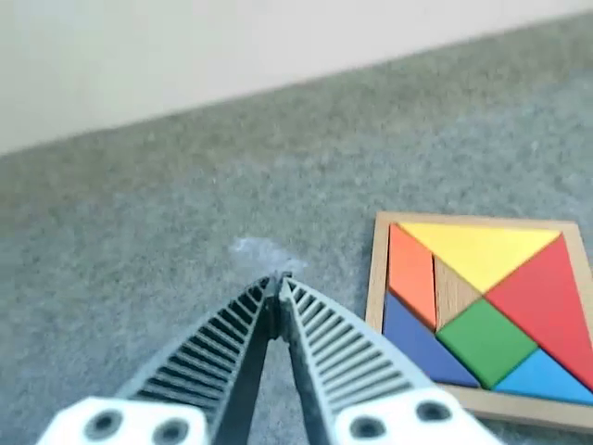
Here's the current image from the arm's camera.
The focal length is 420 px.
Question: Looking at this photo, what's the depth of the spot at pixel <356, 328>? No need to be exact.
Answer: 10 centimetres

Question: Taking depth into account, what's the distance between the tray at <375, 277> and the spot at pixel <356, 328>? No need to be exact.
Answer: 21 centimetres

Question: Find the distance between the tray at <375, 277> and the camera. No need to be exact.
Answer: 30 centimetres

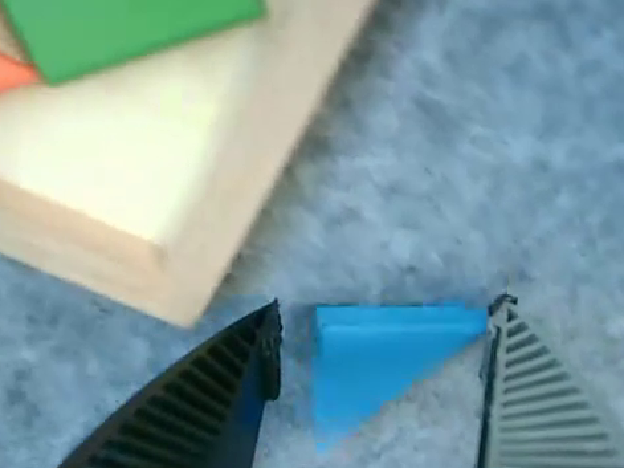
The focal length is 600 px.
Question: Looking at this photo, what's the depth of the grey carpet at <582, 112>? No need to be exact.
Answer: 11 centimetres

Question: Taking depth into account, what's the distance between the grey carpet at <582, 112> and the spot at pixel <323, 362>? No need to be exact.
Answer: 7 centimetres

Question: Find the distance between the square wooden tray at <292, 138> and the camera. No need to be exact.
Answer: 10 centimetres

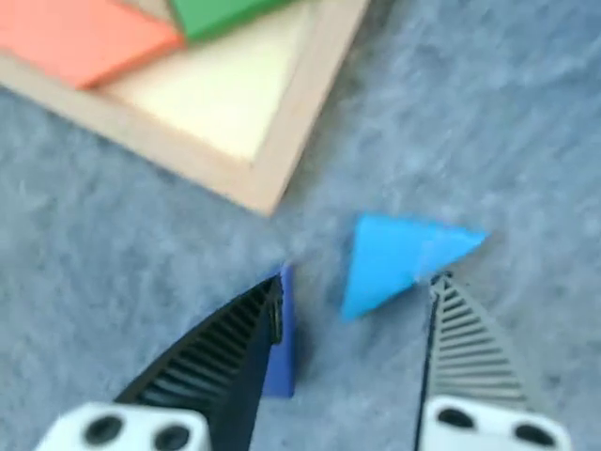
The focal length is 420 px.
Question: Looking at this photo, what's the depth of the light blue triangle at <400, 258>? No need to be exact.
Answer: 12 centimetres

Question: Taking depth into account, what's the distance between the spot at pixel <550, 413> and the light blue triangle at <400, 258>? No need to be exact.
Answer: 5 centimetres

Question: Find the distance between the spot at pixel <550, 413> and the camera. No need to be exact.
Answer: 8 centimetres

